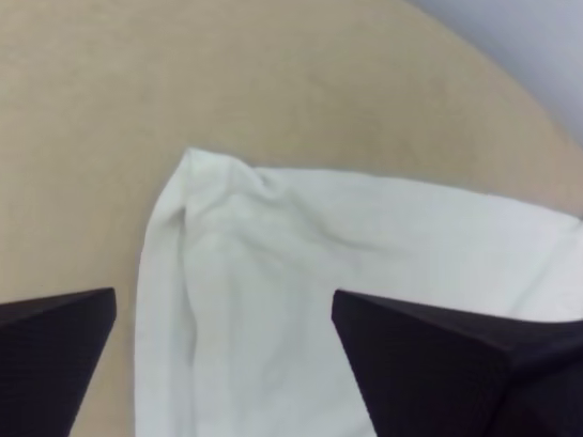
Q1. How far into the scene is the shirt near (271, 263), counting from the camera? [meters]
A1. 0.202 meters.

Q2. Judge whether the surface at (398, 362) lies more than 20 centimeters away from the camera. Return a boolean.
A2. False

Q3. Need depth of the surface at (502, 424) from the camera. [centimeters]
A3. 4.5 centimeters.

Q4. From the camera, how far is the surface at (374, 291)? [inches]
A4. 8.8 inches.

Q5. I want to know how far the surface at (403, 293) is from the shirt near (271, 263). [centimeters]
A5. 9.3 centimeters.

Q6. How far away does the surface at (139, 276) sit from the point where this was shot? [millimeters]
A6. 176 millimeters.

